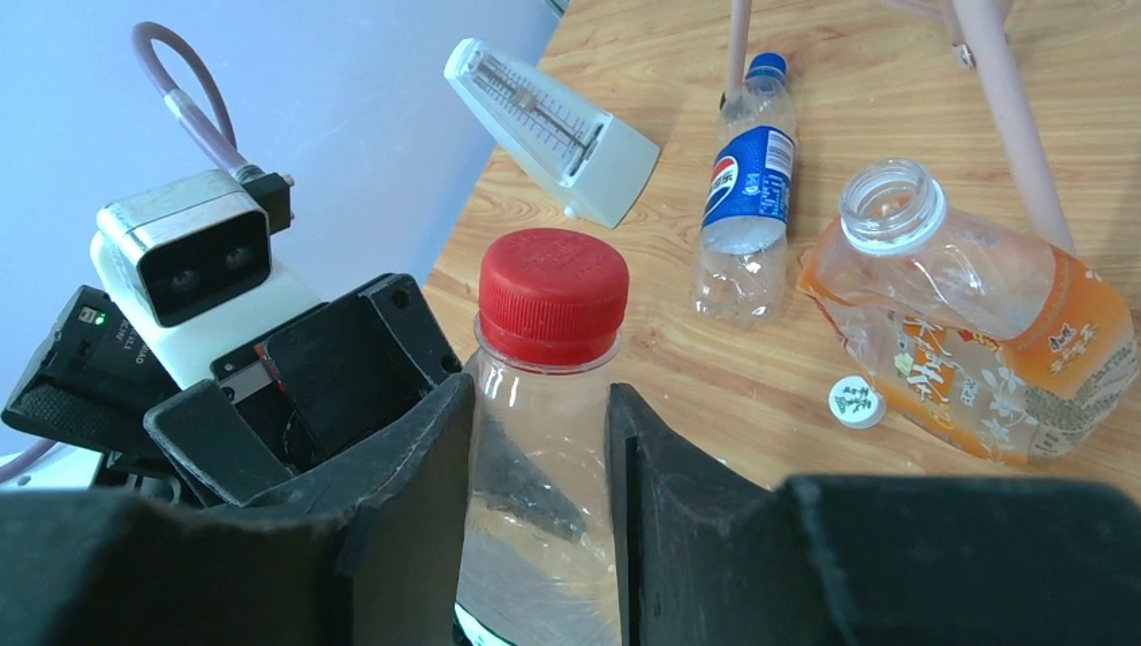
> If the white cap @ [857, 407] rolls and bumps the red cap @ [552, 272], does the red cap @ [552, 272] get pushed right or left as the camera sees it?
Left
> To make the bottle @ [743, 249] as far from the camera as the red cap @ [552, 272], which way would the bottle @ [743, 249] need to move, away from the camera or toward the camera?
Toward the camera
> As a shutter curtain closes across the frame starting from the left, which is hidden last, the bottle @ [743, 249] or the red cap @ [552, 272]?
The bottle
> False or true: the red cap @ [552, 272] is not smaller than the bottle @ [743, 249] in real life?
False
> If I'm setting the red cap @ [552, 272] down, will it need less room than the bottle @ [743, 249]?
Yes
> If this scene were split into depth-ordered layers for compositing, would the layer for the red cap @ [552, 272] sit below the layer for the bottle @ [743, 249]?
No
